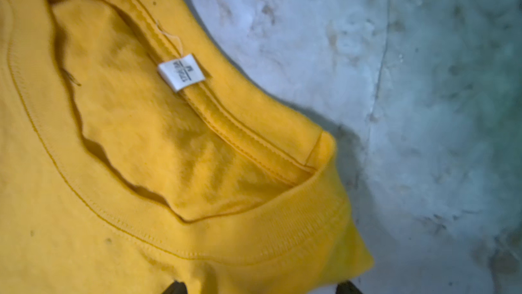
Ignore everything else; how wide is the label at column 180, row 72? In centimeters, please.
Answer:
1.7
Straight-line distance, the label at column 180, row 72 to the yellow shirt at column 129, row 185? In centimeters, please.
Answer:
6.1
